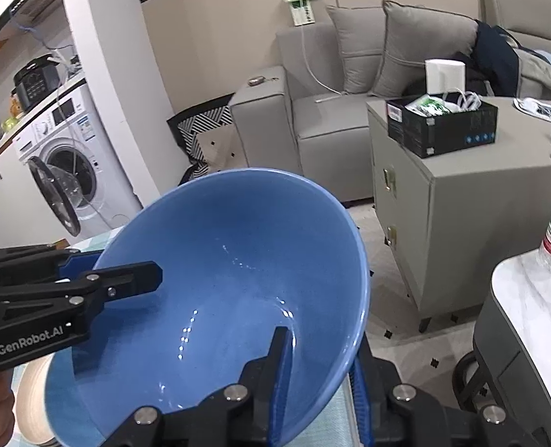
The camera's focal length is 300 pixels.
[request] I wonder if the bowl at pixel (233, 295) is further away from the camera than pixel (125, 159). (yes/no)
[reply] No
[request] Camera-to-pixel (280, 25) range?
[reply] 54.7 in
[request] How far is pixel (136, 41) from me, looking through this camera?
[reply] 50.0 in
